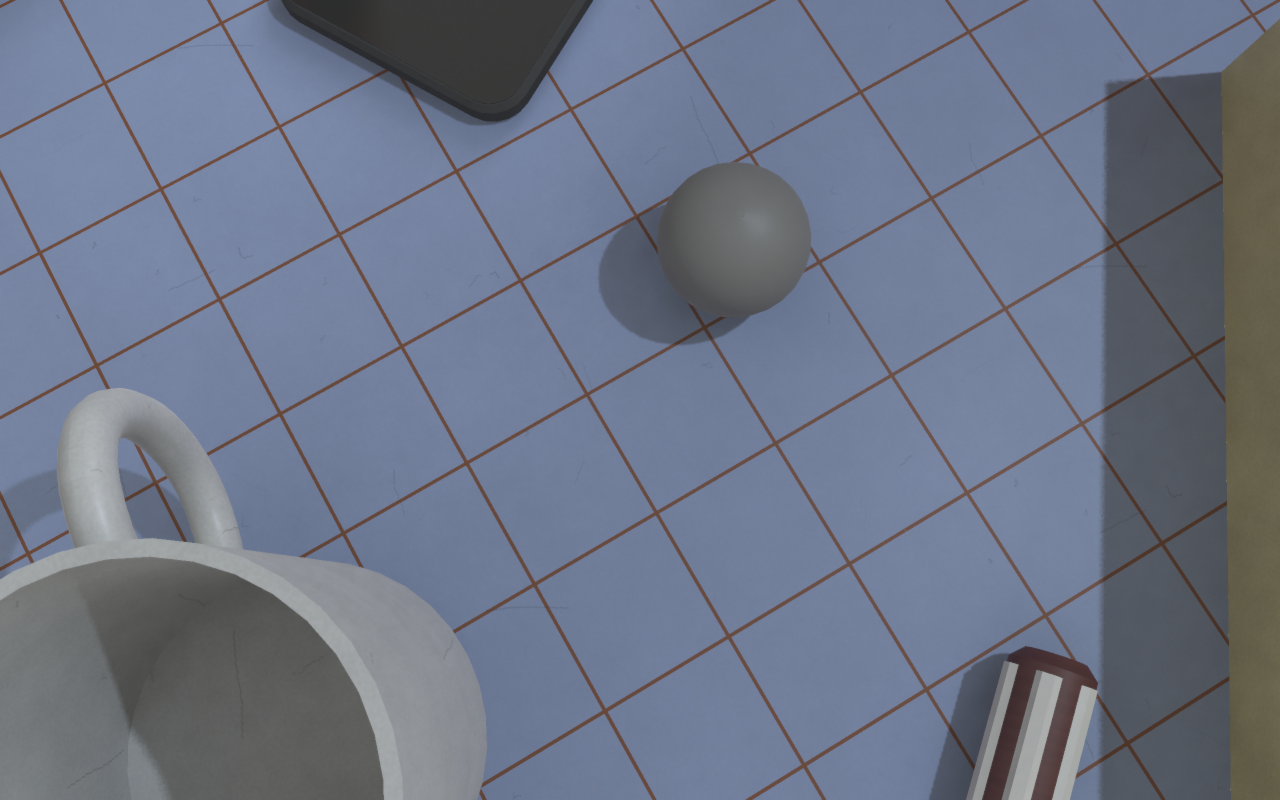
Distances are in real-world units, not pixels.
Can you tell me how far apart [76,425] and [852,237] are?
0.188 m

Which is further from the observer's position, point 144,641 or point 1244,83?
point 1244,83

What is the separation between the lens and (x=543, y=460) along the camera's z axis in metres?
0.275

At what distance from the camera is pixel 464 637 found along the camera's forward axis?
0.874ft

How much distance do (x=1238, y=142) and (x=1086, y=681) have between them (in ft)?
0.482

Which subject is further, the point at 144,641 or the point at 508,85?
the point at 508,85

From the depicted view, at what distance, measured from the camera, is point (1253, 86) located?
0.277 metres

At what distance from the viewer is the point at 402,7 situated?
0.289m

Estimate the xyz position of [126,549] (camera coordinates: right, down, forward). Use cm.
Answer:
(-8.4, 2.4, 17.7)

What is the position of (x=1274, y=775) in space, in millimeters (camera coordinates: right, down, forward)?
(143, 84, 243)

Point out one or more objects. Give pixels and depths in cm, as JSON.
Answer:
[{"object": "ball", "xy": [734, 239], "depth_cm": 24.7}]

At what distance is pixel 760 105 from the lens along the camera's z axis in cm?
29.3

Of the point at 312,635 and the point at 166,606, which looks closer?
the point at 166,606

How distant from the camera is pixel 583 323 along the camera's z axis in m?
0.281

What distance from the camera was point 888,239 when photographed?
286 millimetres

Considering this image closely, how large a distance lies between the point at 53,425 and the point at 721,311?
0.566ft

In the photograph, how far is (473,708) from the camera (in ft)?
0.815

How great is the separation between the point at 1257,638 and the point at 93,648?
261 millimetres
